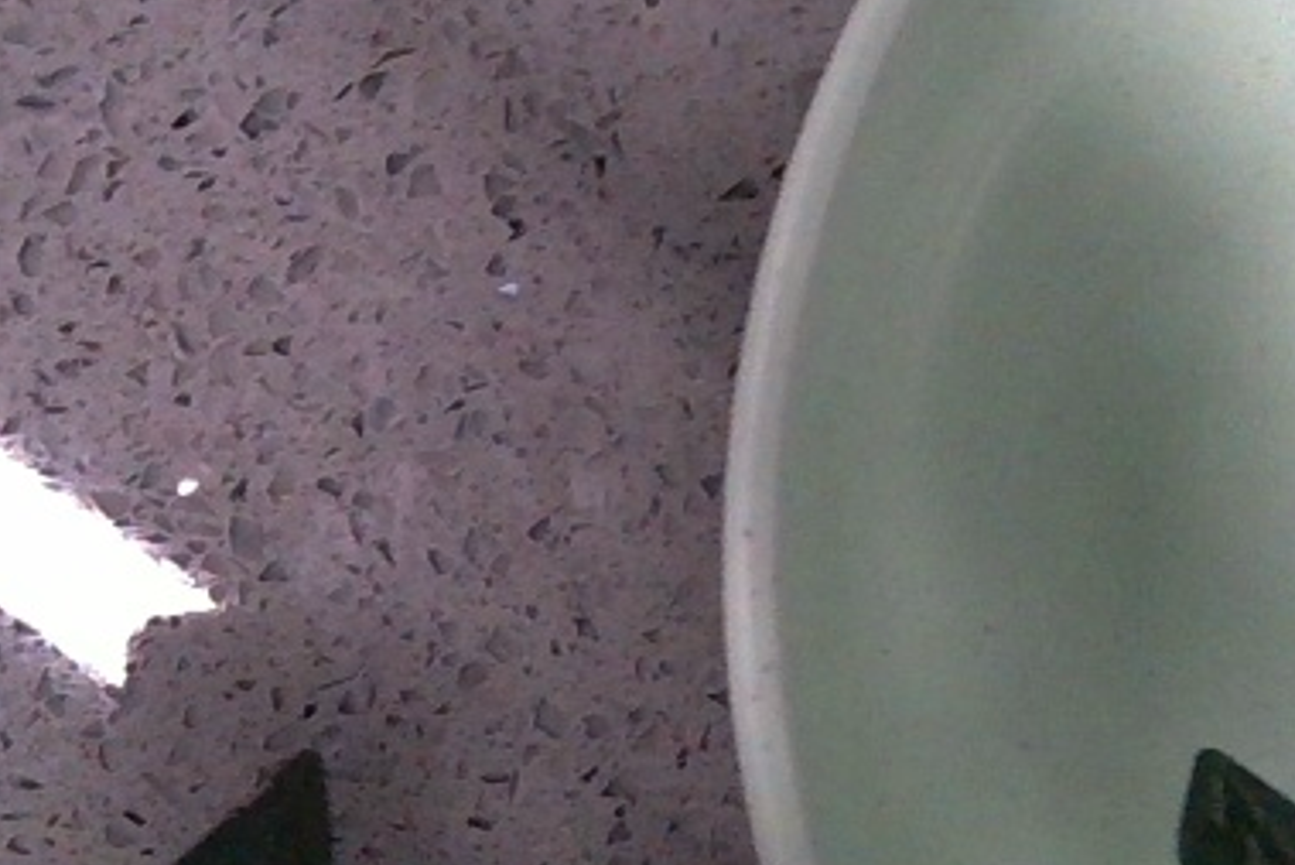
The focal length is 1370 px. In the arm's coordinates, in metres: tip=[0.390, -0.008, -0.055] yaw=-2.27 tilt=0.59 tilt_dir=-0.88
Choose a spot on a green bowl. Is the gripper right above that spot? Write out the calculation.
Green bowl: at (1228, 364)
Going straight down, the gripper lands at: (725, 786)
Gap right in the image ≈ 0.051 m
Gap up in the image ≈ 0.036 m
Image right, in the arm's axes = (cos(yaw), sin(yaw)) = (cos(-2.27), sin(-2.27)) = (-0.644, -0.765)
Image up, in the arm's axes = (-sin(yaw), cos(yaw)) = (0.765, -0.644)
Move = gap right × image right + gap up × image up = 0.051 × (-0.644, -0.765) + 0.036 × (0.765, -0.644) = (-0.005, -0.062) m
Goal = tip + move = (0.390, -0.008) + (-0.005, -0.062) = (0.385, -0.070) m
Distance to move = √((-0.005)² + (-0.062)²) = 0.062 m
Lined up (within 0.02 m)? 0.062 ≥ 0.02, so no
